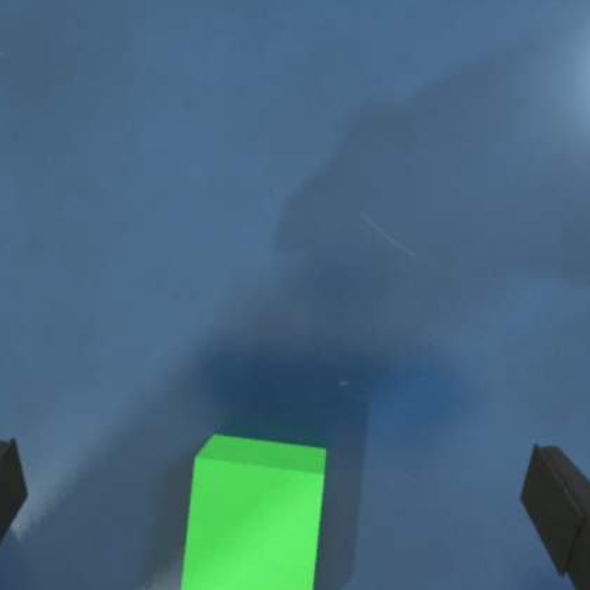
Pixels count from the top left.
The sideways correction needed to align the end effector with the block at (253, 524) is 1 centimetre to the left.
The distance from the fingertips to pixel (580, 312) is 11 centimetres.
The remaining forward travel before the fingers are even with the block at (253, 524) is 3 centimetres.
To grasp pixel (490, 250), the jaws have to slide right.
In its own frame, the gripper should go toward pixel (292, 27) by 0 centimetres to the right and 9 centimetres up.
